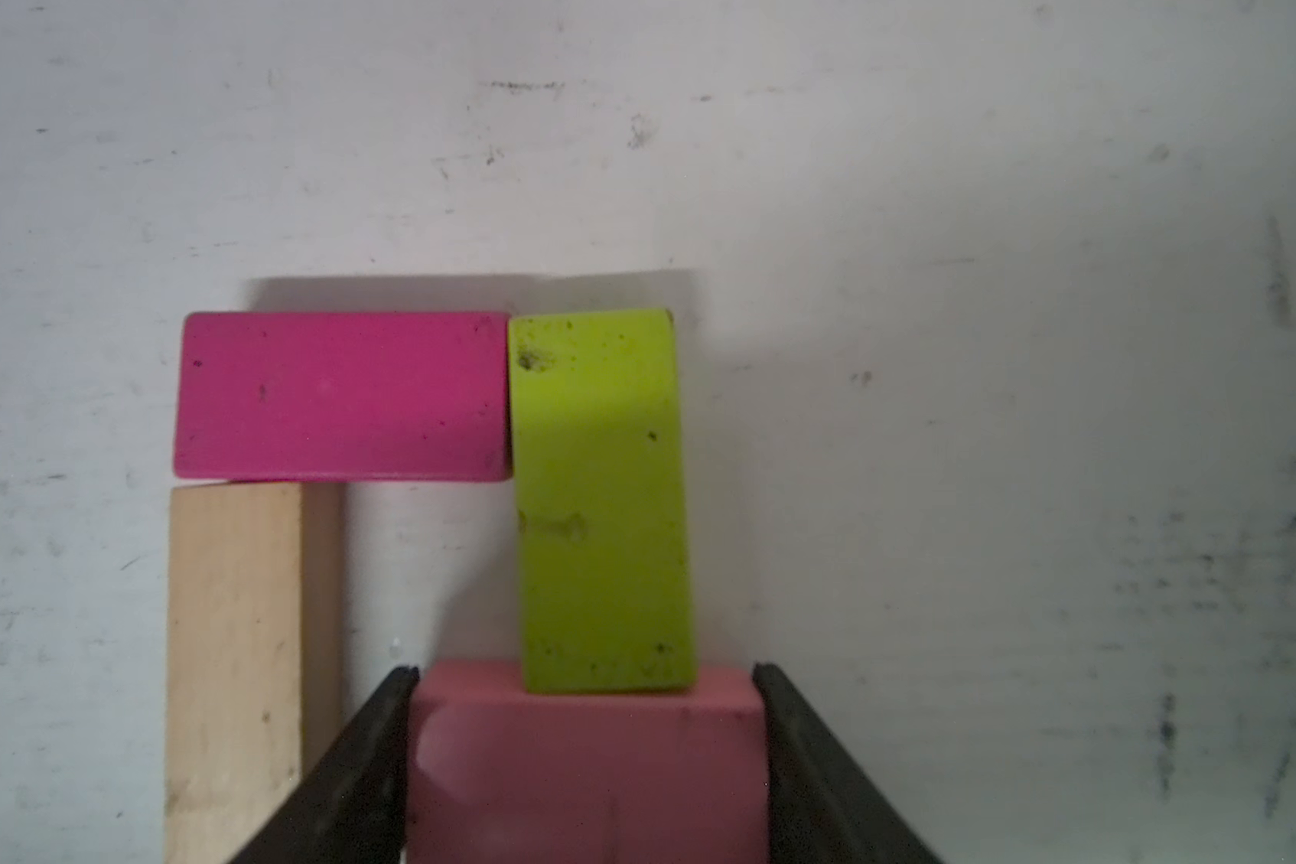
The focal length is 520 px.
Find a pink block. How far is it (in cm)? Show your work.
Position in the image: (586, 758)
Edge pixels: (408, 761), (768, 761)
Apparent size = 768 - 408 = 360 px
Actual size ≈ 5.8 cm
Distance = focal length * actual size / apparent size = 520 * 5.8 / 360 = 8.4 cm
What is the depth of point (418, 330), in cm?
9.3
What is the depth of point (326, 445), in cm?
9.2
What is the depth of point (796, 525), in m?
0.102
